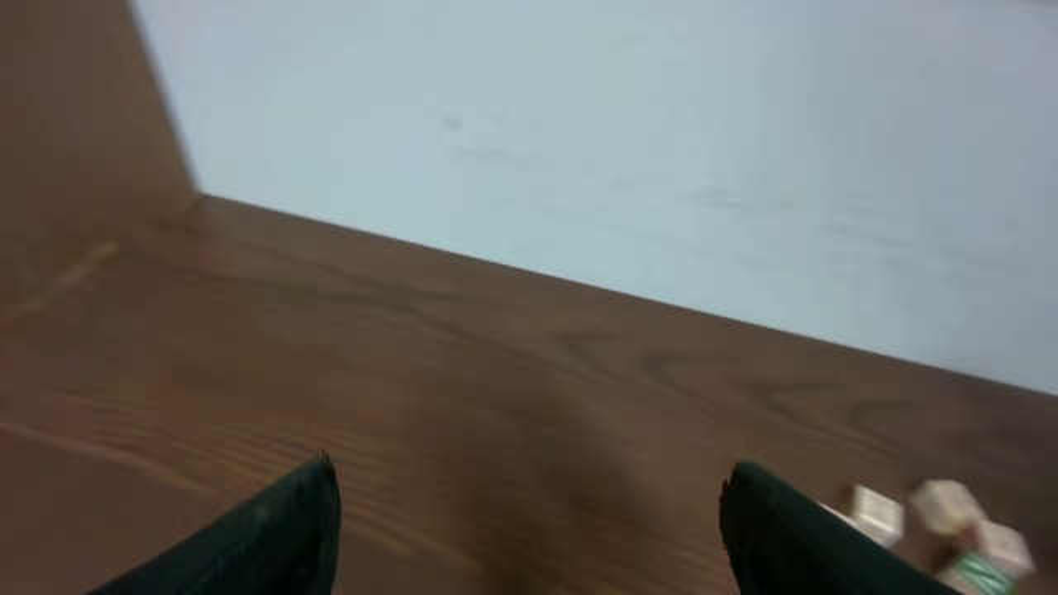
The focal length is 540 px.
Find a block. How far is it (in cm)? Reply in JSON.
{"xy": [946, 504], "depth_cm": 43.7}
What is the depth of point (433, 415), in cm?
48.7
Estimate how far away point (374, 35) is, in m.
0.518
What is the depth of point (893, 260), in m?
0.532
